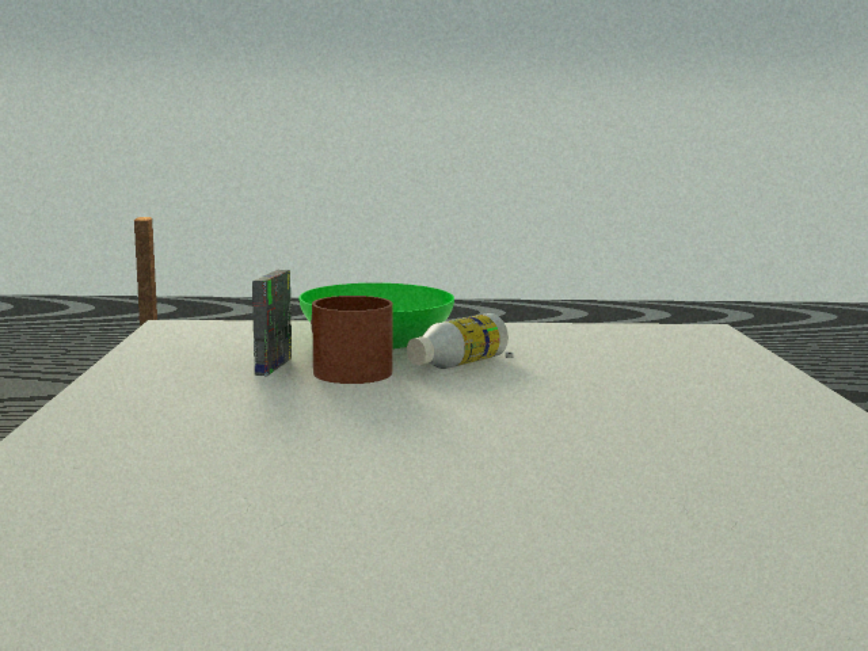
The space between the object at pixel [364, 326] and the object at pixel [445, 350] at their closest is 0.016 metres.
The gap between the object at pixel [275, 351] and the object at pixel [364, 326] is 0.023 metres.
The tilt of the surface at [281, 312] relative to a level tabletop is 90 deg.
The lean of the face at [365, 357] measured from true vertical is 0 deg.
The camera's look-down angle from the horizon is 13 deg.
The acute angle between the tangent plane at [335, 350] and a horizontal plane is 90 deg.
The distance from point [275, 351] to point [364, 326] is 0.119 metres.
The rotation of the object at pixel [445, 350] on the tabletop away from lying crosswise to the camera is 45 deg.
